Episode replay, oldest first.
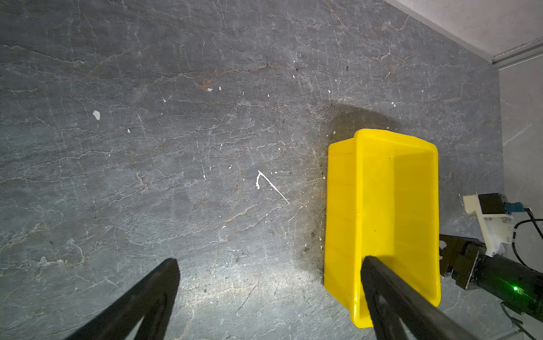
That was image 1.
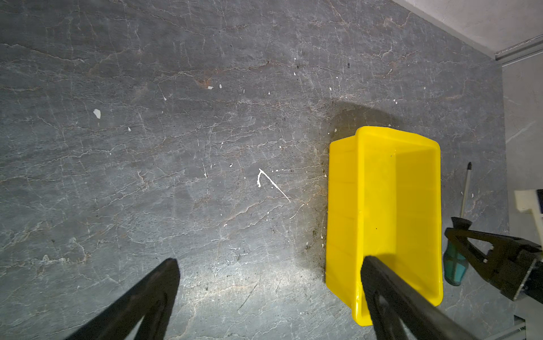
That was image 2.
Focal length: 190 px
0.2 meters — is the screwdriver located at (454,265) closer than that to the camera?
no
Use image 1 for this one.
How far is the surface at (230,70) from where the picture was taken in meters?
0.271
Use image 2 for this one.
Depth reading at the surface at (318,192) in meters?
0.311
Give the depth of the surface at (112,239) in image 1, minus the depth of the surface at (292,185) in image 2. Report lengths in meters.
-0.082
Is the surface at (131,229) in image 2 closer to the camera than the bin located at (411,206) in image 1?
yes
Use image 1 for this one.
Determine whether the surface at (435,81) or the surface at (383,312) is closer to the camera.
surface at (383,312)
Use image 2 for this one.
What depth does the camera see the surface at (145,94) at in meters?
0.231
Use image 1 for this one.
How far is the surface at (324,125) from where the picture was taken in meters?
0.325
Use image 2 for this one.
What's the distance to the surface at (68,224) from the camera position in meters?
0.201
